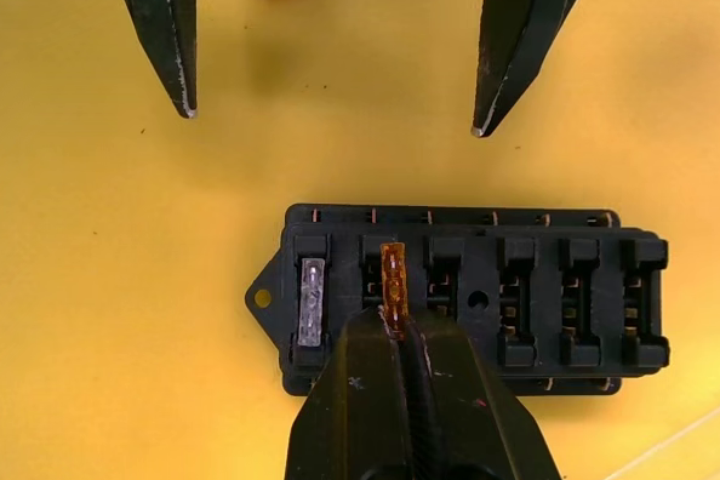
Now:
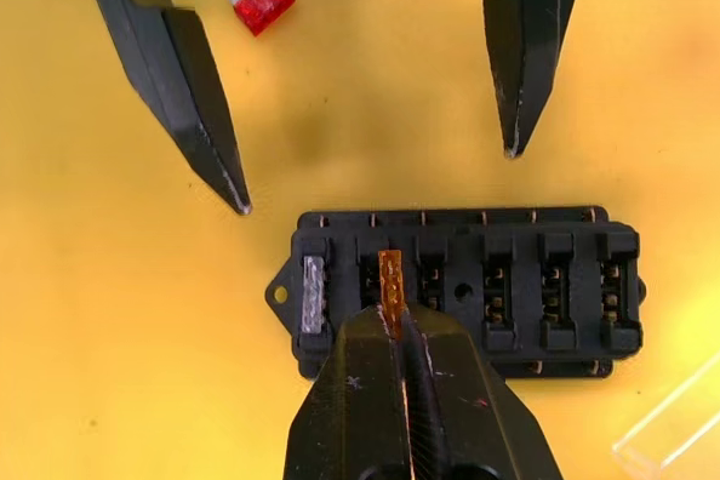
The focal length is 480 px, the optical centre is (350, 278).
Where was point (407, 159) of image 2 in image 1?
[381, 127]
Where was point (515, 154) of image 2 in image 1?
moved
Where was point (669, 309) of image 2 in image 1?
hidden
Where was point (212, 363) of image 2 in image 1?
[77, 297]
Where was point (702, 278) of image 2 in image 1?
hidden
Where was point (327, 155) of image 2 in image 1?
[291, 95]
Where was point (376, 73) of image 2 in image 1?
[372, 21]
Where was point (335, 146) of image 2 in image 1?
[303, 86]
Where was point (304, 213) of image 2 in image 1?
moved
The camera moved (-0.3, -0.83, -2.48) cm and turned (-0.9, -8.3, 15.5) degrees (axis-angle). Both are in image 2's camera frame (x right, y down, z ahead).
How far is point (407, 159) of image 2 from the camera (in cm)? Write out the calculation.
In image 1: (381, 127)
Lens distortion: small
Corrected for the turn = (381, 127) rotated by (0.9, 8.3, -15.5) degrees = (408, 104)
Shift in y = 104 − 159 = -55 px
Pixels from centre = 104 − 278 = -174 px
Depth = (focal length × move down − pixels from centre × move ahead) ÷ shift = (480 × (-0.83) − (-174) × (-2.48)) ÷ (-55) = (-398.4 − 431.52) ÷ (-55) = -829.92 ÷ (-55) = 15.1 cm
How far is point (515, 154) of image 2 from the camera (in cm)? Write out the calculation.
In image 1: it moved, so can't triangulate
Estimated depth ≈ 12.3 cm
